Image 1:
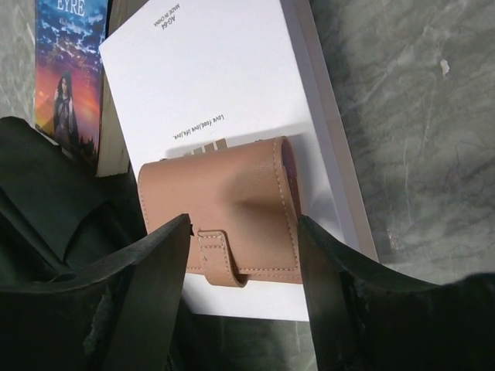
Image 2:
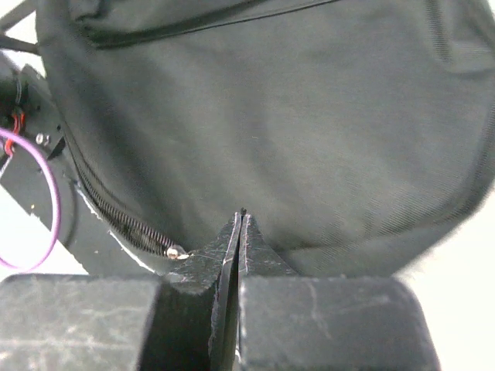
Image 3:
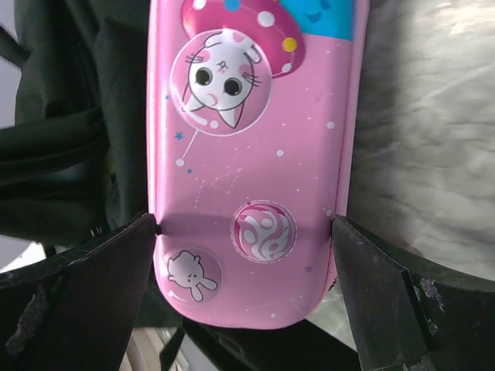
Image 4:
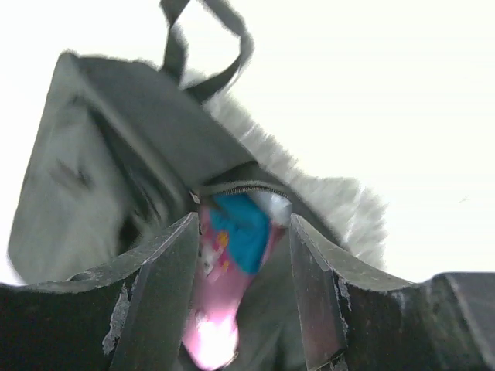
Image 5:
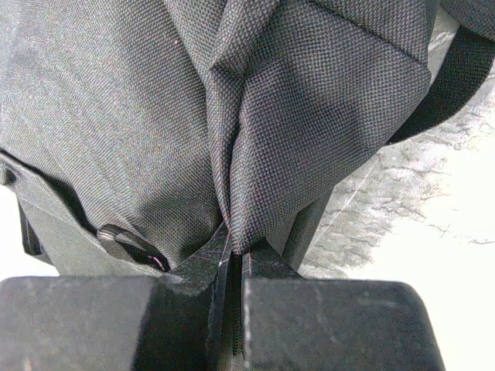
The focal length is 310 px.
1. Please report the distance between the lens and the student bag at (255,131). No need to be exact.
approximately 4 in
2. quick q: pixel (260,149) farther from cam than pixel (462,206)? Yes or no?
no
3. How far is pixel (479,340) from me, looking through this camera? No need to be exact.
approximately 6 in
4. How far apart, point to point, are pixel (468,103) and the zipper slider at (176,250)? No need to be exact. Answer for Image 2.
approximately 9 in
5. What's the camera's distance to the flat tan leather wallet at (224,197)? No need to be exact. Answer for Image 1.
approximately 6 in
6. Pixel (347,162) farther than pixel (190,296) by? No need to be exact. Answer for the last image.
approximately 3 in
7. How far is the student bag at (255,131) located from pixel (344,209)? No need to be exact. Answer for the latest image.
approximately 4 in
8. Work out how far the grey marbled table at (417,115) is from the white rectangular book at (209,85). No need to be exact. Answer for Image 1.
approximately 5 in
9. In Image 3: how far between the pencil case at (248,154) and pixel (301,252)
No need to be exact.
approximately 2 in
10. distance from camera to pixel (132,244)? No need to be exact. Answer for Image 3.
approximately 5 in
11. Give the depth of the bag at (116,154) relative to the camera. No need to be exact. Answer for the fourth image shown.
approximately 10 in
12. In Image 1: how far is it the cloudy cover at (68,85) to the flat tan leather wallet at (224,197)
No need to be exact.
approximately 9 in
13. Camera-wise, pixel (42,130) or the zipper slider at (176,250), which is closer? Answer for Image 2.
the zipper slider at (176,250)
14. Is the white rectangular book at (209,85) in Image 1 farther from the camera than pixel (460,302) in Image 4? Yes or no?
yes
